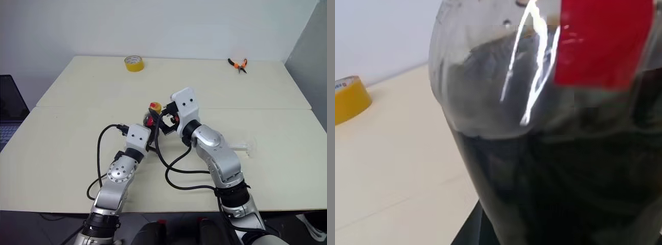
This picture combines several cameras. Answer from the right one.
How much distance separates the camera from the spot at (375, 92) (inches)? It's roughly 22.2 inches from the lens.
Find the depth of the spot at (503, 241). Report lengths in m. Its depth is about 0.061 meters.
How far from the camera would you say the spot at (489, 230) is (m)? Close to 0.068 meters.
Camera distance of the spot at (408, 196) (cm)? The spot at (408, 196) sits about 27.2 centimeters away.
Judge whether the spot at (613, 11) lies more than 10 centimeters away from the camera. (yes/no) no
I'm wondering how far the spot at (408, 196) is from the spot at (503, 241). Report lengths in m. That's roughly 0.226 meters.
